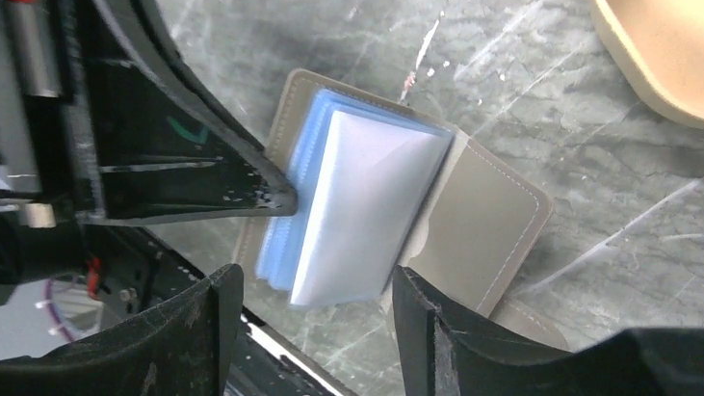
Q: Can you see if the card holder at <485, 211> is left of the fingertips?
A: no
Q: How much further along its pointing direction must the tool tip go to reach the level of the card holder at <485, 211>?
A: 6.2 cm
